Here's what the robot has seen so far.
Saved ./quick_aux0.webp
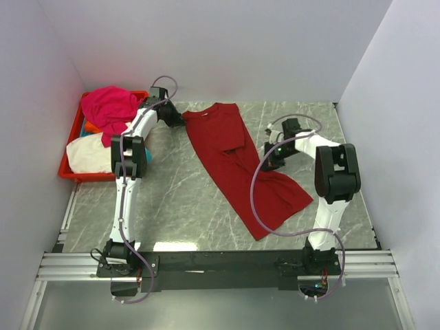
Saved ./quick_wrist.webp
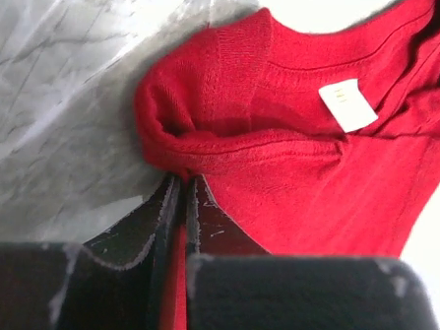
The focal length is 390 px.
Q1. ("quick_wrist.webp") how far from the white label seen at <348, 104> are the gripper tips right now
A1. 10.5 cm

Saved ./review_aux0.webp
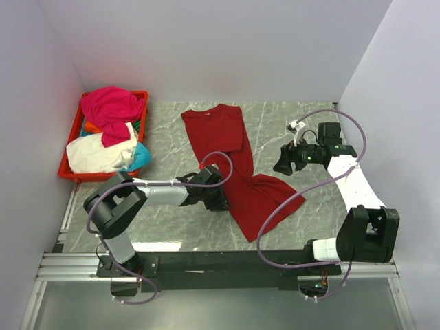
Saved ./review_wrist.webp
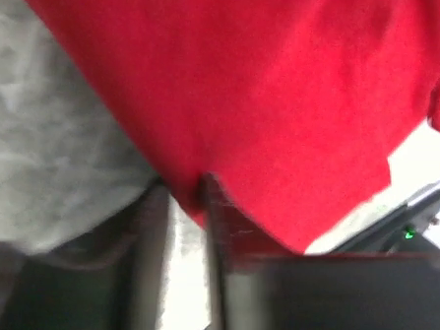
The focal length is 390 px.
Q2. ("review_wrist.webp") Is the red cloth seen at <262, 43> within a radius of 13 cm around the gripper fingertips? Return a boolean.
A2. true

